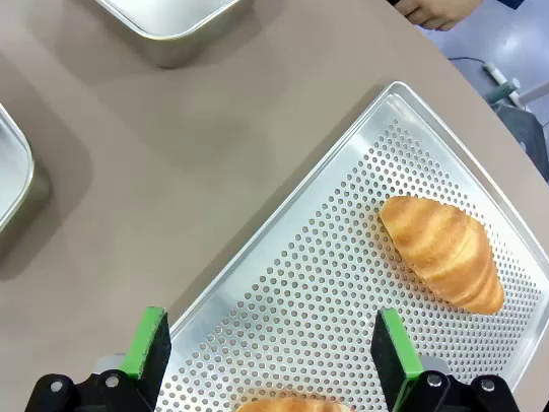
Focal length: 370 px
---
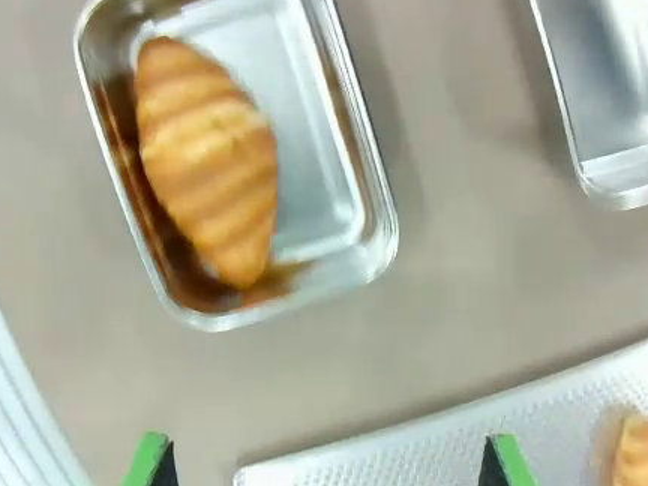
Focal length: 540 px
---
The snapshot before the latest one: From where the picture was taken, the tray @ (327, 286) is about 0.273 m away.
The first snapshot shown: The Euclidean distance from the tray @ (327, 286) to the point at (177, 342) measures 0.119 m.
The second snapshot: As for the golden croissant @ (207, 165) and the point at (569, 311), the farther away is the point at (569, 311).
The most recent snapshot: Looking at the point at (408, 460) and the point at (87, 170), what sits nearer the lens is the point at (87, 170).
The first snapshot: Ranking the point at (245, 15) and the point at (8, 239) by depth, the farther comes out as the point at (245, 15).
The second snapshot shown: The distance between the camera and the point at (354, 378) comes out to 0.344 m.
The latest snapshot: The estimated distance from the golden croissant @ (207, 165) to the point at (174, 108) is 0.035 m.
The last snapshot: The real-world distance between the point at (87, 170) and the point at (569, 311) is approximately 0.324 m.
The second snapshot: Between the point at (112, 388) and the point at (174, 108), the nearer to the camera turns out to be the point at (174, 108).
